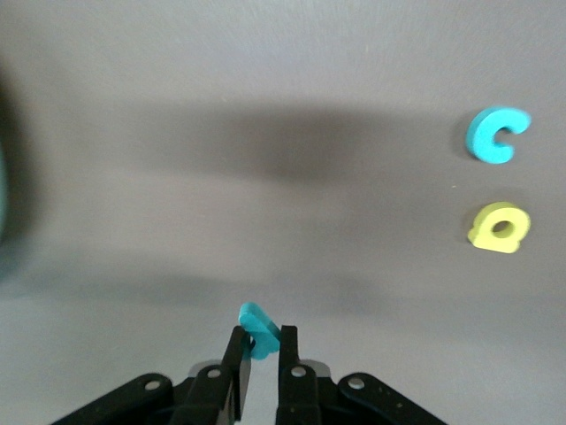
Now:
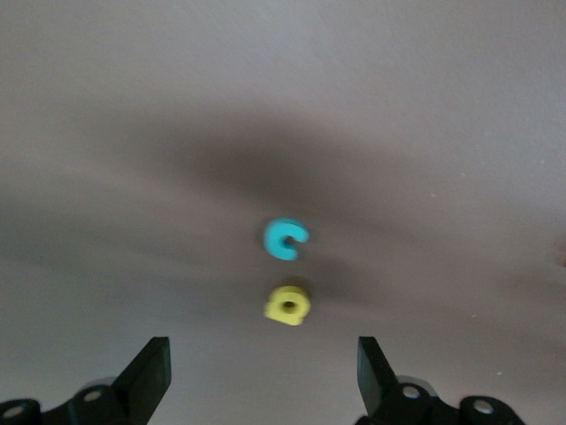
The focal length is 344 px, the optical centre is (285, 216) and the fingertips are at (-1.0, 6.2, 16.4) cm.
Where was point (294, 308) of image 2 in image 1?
[510, 230]
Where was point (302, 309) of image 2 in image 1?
[520, 229]
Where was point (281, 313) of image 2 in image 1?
[494, 239]
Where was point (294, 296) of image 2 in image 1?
[509, 212]
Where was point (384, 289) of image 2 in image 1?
out of view
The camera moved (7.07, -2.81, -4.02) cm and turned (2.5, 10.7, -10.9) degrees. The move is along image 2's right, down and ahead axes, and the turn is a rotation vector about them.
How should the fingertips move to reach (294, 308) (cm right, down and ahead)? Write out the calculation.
In image 1: (510, 230)
Lens distortion: small
Without the rotation = (510, 230) rotated by (-2.5, -10.7, 10.9) degrees = (421, 276)
Parallax in x = 421 − 294 = 127 px
Pixels from centre = 421 − 285 = 136 px
Depth = (focal length × move right − pixels from centre × move ahead) / parallax = (344 × 7.07 − 136 × (-4.02)) / 127 = (2432.08 − (-546.72)) / 127 = 2978.8 / 127 = 23.5 cm
Right of the camera = (x − centre x) × depth / focal length = (294 − 285) × 23.5 / 344 = 0.6 cm
Down from the camera = (y − centre y) × depth / focal length = (308 − 216) × 23.5 / 344 = 6.3 cm
Offset = (right, down, depth) − fingertips = (0.6, 6.3, 23.5) − (-1.0, 6.2, 16.4) = (1.6, 0.1, 7.1) cm
Would the fingertips close on that exact spot? no
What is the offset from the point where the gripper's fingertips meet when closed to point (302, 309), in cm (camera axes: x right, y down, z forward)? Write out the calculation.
In image 1: (520, 229)
Lens distortion: small
Without the rotation = (520, 229) rotated by (-2.5, -10.7, 10.9) degrees = (430, 276)
Parallax in x = 430 − 302 = 128 px
Pixels from centre = 430 − 285 = 145 px
Depth = (focal length × move right − pixels from centre × move ahead) / parallax = (344 × 7.07 − 145 × (-4.02)) / 128 = (2432.08 − (-582.9)) / 128 = 3014.98 / 128 = 23.6 cm
Right of the camera = (x − centre x) × depth / focal length = (302 − 285) × 23.6 / 344 = 1.2 cm
Down from the camera = (y − centre y) × depth / focal length = (309 − 216) × 23.6 / 344 = 6.4 cm
Offset = (right, down, depth) − fingertips = (1.2, 6.4, 23.6) − (-1.0, 6.2, 16.4) = (2.2, 0.2, 7.2) cm
Would the fingertips close on that exact spot? no
